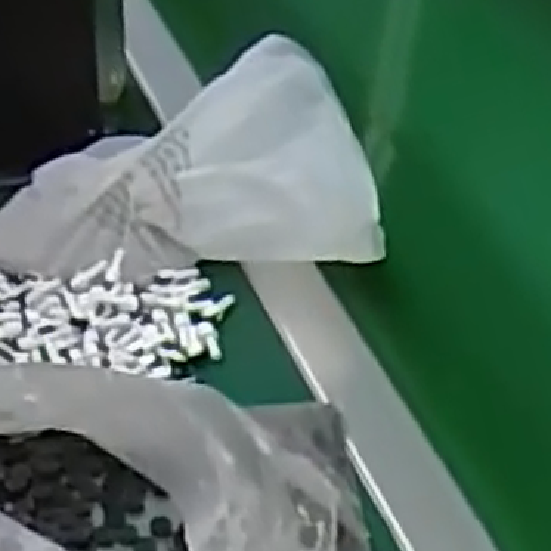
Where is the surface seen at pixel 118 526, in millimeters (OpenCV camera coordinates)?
(-71, 114, 528)

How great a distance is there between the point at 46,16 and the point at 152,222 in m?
0.137

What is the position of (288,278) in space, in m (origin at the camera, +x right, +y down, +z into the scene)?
(0.007, 0.002, 0.661)

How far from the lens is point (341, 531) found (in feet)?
1.665

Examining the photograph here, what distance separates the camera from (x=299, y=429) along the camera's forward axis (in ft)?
1.861

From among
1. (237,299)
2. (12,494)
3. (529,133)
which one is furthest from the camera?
(529,133)

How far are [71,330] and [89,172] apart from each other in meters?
0.102

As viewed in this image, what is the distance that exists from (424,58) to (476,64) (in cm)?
5.8

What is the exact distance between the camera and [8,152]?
28.86 inches

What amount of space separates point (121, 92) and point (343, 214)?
0.270 metres

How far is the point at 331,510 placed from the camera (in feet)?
1.687

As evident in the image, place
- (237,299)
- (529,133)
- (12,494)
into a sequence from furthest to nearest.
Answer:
(529,133)
(237,299)
(12,494)

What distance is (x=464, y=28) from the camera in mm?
1117

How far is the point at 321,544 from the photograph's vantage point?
49.9 centimetres

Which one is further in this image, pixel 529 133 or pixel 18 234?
pixel 529 133

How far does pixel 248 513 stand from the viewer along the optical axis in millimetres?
418

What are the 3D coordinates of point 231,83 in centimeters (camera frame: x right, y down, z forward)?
(-2.6, -11.1, 69.5)

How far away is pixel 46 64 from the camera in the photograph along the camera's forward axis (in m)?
0.702

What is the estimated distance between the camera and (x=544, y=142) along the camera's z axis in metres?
1.094

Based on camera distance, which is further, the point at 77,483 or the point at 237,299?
the point at 237,299

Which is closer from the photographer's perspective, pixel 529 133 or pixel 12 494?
pixel 12 494

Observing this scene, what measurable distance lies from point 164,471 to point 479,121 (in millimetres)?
717

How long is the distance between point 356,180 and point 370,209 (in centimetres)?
1.6
